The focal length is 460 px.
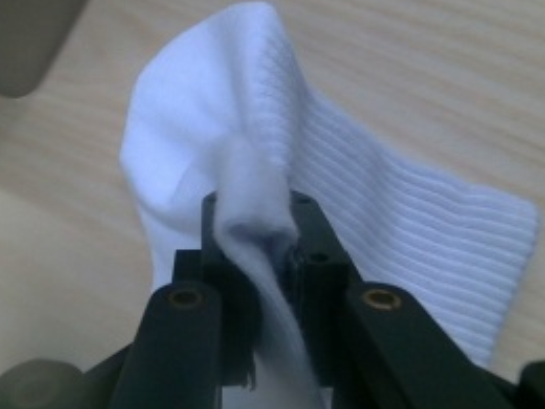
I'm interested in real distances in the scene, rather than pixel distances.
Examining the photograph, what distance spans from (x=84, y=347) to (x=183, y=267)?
0.083m

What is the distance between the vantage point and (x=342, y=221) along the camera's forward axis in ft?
0.419

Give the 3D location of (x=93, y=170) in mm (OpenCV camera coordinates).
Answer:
(-63, -12, 154)

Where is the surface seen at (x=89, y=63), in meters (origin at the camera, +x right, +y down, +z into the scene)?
(-0.067, -0.052, 0.159)

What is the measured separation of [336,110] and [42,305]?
0.117 meters

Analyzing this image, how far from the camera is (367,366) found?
0.064m

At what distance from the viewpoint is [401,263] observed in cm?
13.3

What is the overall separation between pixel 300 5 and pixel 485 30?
0.201 feet

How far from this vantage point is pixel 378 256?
132mm

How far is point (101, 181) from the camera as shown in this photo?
15.3 centimetres

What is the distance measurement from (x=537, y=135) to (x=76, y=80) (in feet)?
0.511

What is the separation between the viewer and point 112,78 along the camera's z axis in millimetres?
158

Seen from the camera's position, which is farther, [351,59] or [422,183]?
[351,59]

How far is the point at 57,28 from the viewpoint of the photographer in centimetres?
15.3

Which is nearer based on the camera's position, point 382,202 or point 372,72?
point 382,202

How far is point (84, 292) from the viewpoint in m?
0.148

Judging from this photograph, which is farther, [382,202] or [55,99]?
[55,99]

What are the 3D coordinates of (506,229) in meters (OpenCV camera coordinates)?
(0.065, 0.007, 0.137)

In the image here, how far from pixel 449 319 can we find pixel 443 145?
0.057m

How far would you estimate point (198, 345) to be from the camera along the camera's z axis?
6.1 cm

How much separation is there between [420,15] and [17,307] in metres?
0.170
